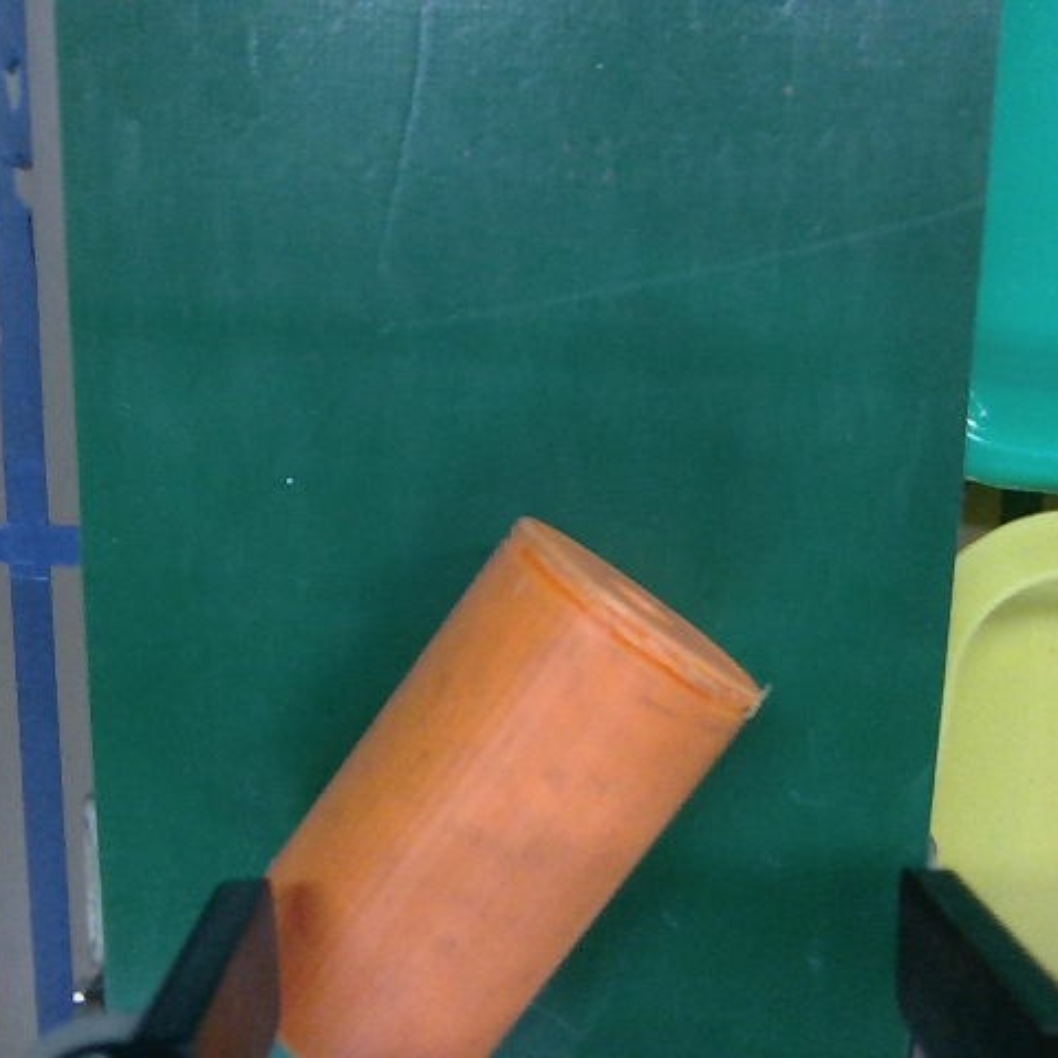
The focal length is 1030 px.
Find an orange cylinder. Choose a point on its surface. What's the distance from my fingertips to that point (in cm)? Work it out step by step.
Where the fingertips would meet: pixel (580, 898), depth ~ 16.0 cm
Orange cylinder: pixel (567, 710), depth ~ 13.6 cm
Forward = object depth - fingertip depth = 13.6 - 16.0 = -2.4 cm
Right of the fingertips ~ -0.3 cm
Down from the fingertips ~ -3.4 cm
Straight-line distance = sqrt(forward**2 + right**2 + down**2) = sqrt((-2.4)**2 + (-0.3)**2 + (-3.4)**2) = 4.2 cm
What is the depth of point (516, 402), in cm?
17.1
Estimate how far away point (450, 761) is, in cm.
14.1
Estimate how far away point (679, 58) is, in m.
0.162
